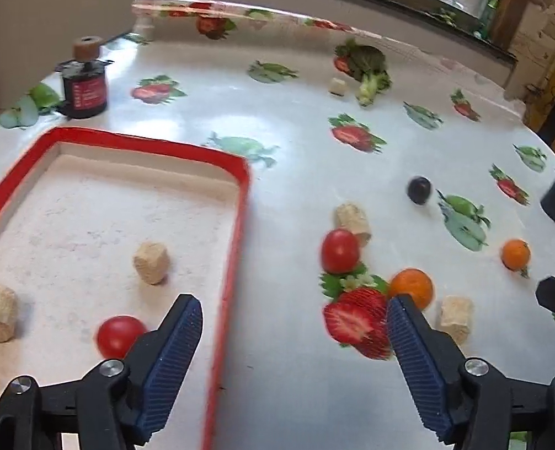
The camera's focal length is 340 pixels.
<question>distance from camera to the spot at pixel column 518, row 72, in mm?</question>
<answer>That's 1122 millimetres.</answer>
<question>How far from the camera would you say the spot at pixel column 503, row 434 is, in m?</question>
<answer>Close to 0.05 metres.</answer>
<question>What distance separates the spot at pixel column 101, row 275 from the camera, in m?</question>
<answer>Roughly 0.21 metres.</answer>
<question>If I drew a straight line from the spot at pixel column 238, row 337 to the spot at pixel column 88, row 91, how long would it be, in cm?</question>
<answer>Just about 31 centimetres.</answer>
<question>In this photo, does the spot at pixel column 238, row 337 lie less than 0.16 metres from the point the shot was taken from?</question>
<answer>No.</answer>
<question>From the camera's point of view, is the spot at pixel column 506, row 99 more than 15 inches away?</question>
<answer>Yes.</answer>
